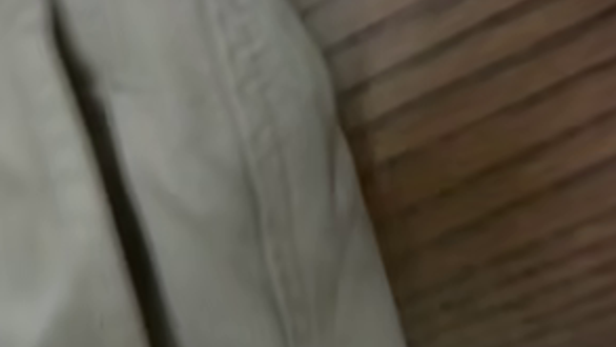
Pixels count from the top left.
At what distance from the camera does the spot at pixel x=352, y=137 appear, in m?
Measured from the camera, the spot at pixel x=352, y=137 is 0.170 meters away.

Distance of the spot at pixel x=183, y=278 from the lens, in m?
Measured from the camera, the spot at pixel x=183, y=278 is 0.148 meters away.

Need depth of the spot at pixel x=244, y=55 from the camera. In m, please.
The spot at pixel x=244, y=55 has a depth from the camera of 0.145 meters.

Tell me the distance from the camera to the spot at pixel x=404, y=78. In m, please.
From the viewpoint of this photo, the spot at pixel x=404, y=78 is 0.169 meters away.

